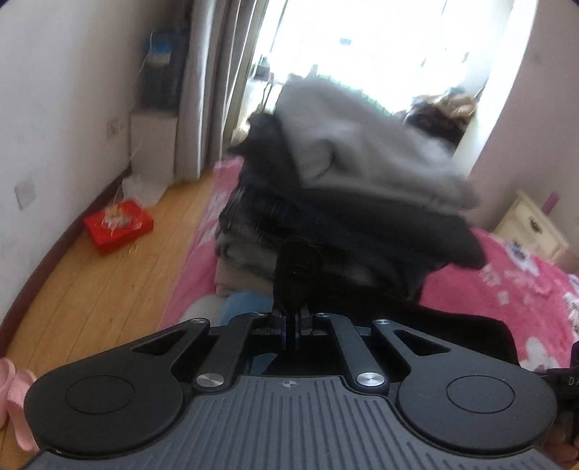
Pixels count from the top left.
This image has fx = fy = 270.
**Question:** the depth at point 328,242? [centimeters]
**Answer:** 24.8 centimeters

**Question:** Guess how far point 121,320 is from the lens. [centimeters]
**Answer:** 64.2 centimeters

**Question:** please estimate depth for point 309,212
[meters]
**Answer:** 0.231 meters

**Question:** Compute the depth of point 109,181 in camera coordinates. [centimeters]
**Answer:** 95.1 centimeters

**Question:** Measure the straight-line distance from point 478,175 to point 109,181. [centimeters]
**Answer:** 199.4 centimeters

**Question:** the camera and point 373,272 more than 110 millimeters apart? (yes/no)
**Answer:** Yes

